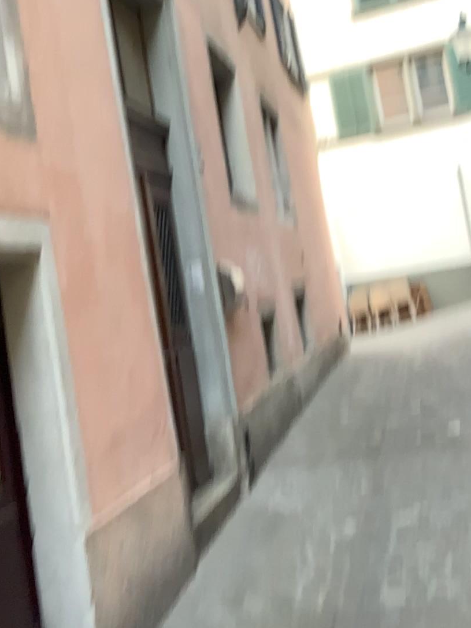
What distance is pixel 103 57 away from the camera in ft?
14.9

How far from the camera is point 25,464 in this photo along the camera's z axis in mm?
3453

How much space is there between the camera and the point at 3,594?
127 inches

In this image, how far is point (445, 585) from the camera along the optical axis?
425cm

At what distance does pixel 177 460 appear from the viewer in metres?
4.95

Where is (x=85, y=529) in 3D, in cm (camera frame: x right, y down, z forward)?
(-55, 79, 347)

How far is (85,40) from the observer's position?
4.33 m

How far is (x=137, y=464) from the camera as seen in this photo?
4234mm

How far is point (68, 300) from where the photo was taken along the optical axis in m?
3.67

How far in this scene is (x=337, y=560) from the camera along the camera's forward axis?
474 centimetres

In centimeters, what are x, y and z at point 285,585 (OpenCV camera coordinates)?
(22, 125, 446)
